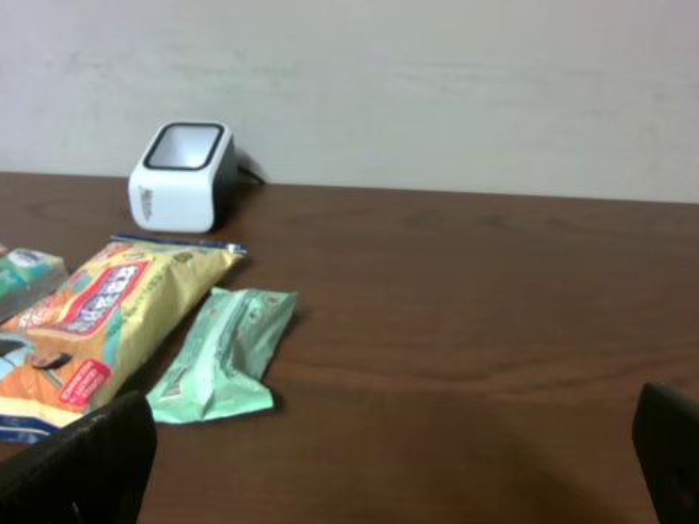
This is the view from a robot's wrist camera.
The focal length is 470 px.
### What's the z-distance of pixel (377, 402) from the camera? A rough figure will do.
31cm

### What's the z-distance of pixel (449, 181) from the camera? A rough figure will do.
60cm

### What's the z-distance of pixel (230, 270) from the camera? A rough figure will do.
45cm

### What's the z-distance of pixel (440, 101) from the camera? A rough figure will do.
55cm

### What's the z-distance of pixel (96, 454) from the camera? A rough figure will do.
8cm

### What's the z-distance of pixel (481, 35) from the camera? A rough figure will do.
51cm

